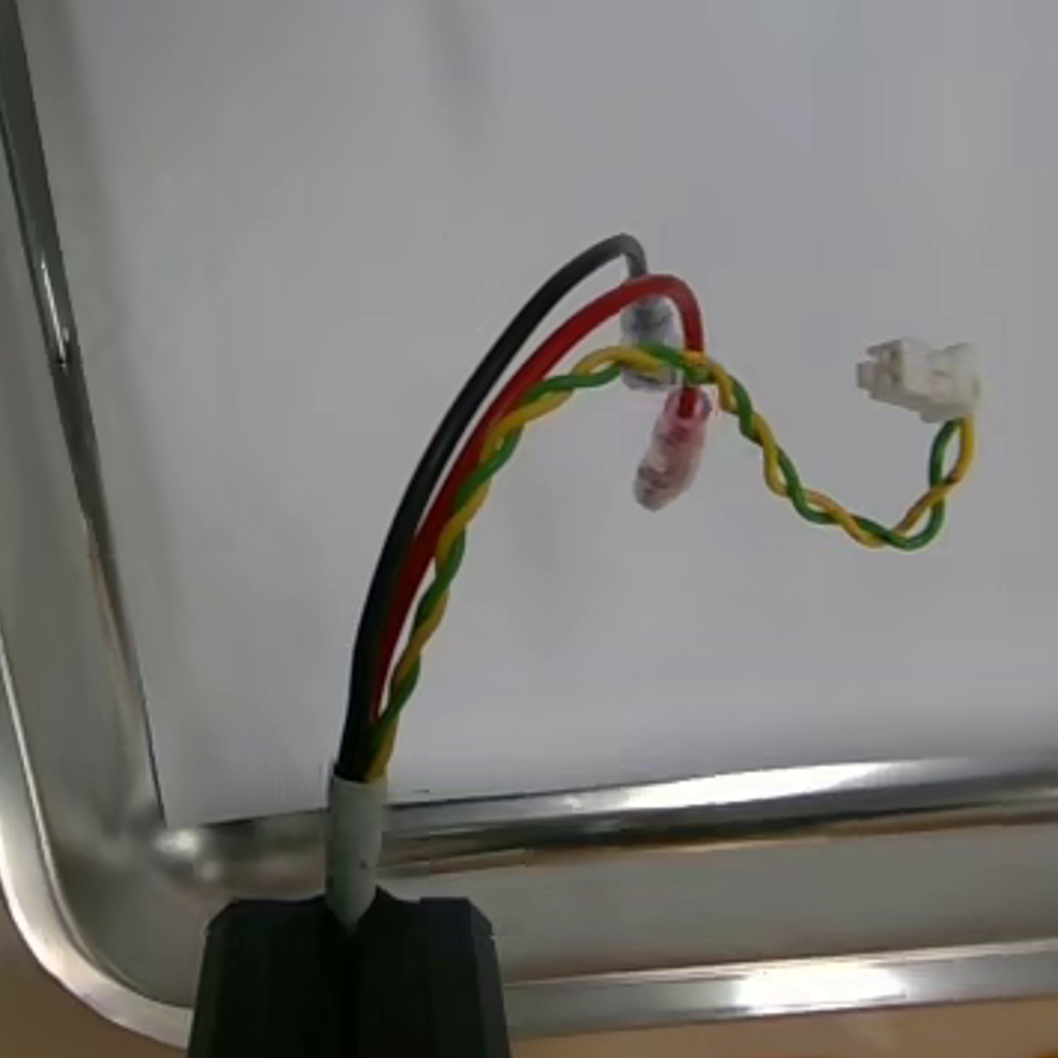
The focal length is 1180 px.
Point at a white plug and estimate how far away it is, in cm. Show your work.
Location: (934, 385)
Edges: (856, 373), (977, 387)
Apparent size = √((977 − 856)² + (387 − 373)²) = 122 px
True size ≈ 2.1 cm
Depth = focal length × true size / apparent size = 1180 × 2.1 / 122 = 20.3 cm
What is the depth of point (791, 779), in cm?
21.9
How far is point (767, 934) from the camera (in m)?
0.201
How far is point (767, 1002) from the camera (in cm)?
19.4
